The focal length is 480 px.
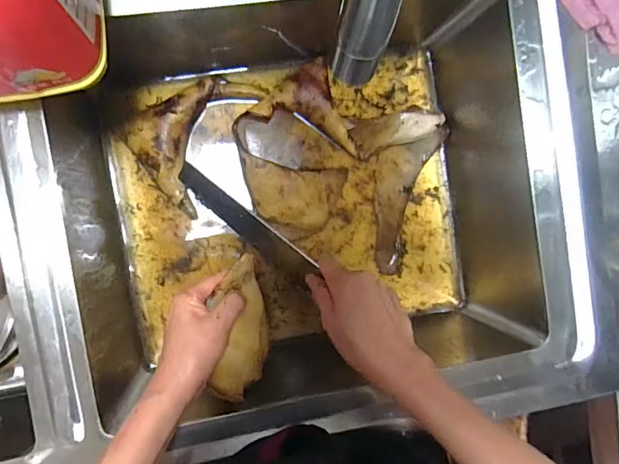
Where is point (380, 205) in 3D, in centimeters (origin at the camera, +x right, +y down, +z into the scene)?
(10.9, -4.1, 73.0)

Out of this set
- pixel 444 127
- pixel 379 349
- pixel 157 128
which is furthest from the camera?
pixel 444 127

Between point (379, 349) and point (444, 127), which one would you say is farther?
point (444, 127)

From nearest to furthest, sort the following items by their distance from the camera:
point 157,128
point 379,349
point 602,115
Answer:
point 379,349 < point 602,115 < point 157,128

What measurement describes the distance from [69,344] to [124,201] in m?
0.260

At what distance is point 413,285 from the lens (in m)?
0.746

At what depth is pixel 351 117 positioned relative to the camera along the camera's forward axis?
2.328 ft

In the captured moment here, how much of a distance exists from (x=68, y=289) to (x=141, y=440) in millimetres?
178

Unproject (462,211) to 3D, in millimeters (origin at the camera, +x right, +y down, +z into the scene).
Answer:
(233, -31, 727)

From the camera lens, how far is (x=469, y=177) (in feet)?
2.264

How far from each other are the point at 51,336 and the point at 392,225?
0.482 meters

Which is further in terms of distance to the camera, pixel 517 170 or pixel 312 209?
pixel 312 209

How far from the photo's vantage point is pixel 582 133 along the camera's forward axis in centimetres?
52.9

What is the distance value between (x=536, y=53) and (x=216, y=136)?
1.398 feet

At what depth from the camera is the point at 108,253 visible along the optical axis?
2.035ft

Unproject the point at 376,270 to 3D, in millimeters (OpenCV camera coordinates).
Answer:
(104, 59, 735)

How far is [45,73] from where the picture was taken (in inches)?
14.84

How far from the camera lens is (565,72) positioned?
0.528 m

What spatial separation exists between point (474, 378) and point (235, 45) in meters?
0.557

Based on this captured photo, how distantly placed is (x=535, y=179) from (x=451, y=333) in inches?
12.24

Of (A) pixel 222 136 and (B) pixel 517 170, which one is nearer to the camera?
(B) pixel 517 170

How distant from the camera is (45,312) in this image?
18.12 inches

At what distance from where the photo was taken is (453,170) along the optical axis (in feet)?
2.396
